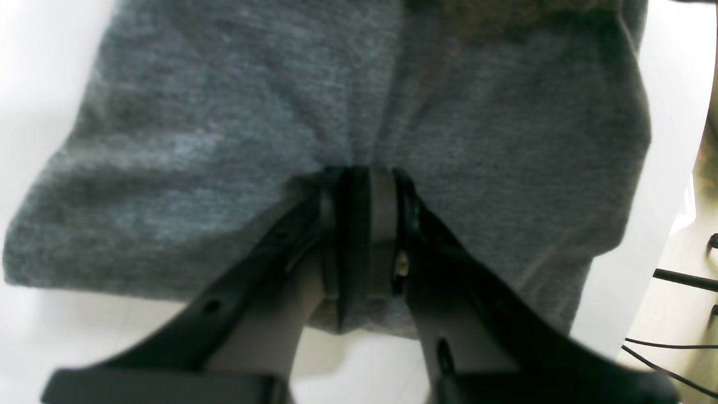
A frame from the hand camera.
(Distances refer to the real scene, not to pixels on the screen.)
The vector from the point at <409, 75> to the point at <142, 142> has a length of 90 mm.
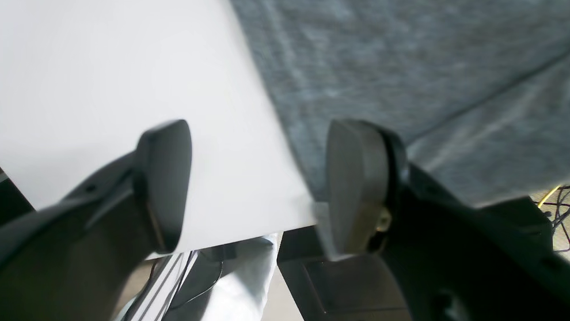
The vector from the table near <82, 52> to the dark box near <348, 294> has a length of 676 mm.
